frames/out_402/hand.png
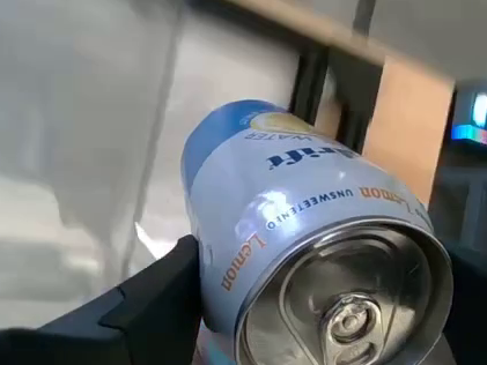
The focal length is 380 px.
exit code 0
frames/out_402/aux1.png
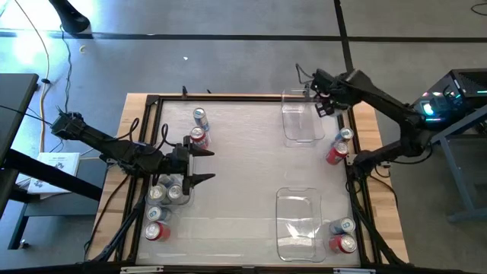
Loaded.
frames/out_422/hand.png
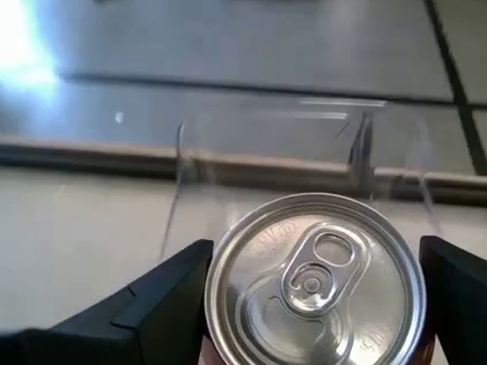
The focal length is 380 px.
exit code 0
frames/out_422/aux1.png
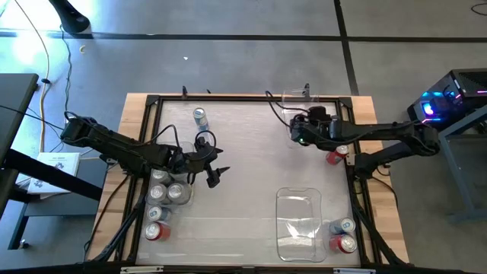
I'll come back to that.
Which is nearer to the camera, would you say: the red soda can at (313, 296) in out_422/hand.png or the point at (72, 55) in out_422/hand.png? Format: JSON {"value": "red soda can at (313, 296) in out_422/hand.png"}
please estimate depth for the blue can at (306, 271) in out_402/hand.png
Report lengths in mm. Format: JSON {"value_mm": 84}
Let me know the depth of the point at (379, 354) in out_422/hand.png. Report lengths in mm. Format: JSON {"value_mm": 80}
